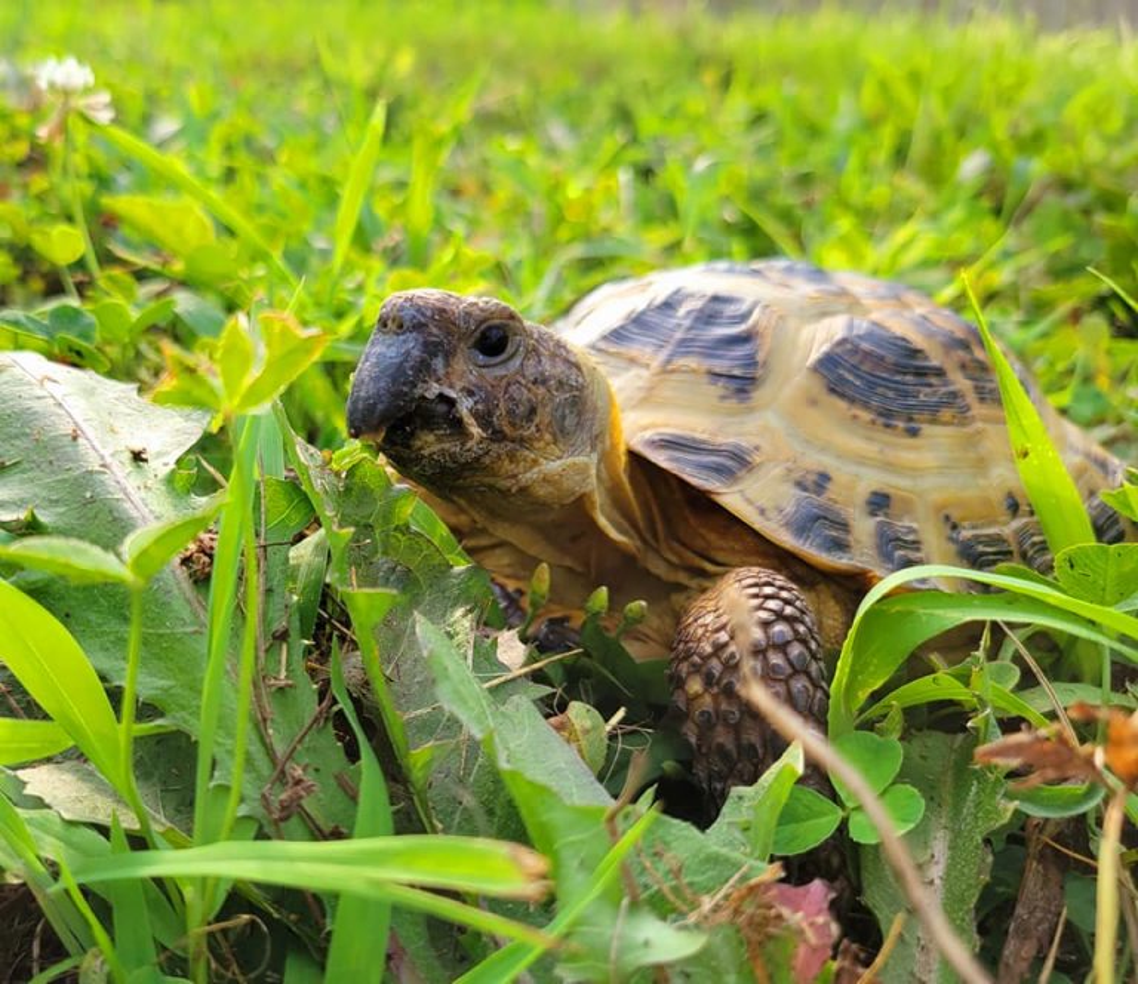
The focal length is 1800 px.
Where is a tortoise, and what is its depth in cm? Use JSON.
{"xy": [714, 461], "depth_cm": 30.0}
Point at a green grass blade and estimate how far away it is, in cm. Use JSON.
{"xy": [347, 866], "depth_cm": 19.4}
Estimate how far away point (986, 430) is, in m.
0.328
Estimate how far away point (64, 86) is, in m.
0.344
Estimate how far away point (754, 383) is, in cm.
31.6
